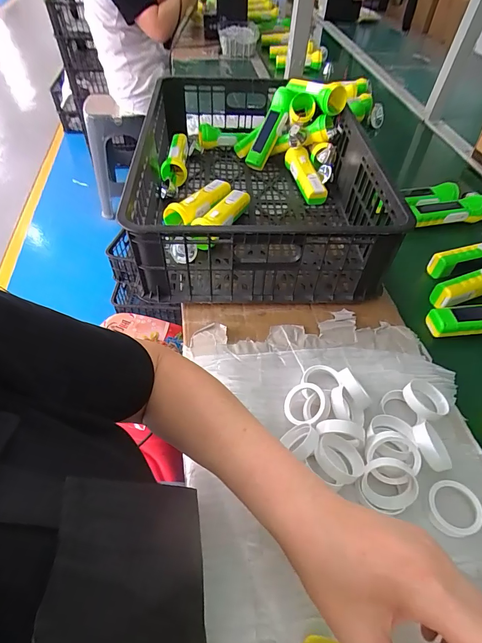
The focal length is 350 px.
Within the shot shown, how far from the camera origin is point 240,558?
1.032 feet

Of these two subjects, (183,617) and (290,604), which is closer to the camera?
(183,617)

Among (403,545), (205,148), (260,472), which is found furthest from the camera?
(205,148)

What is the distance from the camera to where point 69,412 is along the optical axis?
0.21 m

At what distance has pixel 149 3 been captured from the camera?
0.84 metres

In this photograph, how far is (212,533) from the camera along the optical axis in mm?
329

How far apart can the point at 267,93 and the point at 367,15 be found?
596mm

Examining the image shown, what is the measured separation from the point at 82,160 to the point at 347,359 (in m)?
1.62

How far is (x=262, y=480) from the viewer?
0.24 meters

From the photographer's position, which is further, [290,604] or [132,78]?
[132,78]

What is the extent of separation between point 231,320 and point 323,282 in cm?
16.7

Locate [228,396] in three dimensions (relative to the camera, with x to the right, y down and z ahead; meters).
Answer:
(-0.012, 0.069, 0.311)

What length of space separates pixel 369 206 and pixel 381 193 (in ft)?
0.15

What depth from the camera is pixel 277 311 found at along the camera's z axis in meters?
0.54

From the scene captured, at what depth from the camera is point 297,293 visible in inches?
21.55

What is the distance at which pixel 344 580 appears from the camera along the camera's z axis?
184 millimetres

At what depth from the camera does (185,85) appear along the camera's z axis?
26.47 inches

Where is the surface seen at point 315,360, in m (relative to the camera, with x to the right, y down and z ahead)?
(0.100, 0.055, 0.473)

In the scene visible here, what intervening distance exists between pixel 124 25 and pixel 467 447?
1124 mm

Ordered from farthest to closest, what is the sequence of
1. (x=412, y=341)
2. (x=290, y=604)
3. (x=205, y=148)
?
1. (x=205, y=148)
2. (x=412, y=341)
3. (x=290, y=604)

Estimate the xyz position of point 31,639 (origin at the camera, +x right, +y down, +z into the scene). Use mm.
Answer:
(-84, 127, 126)

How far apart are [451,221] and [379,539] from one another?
24.60 inches

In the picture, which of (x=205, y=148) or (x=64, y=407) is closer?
(x=64, y=407)
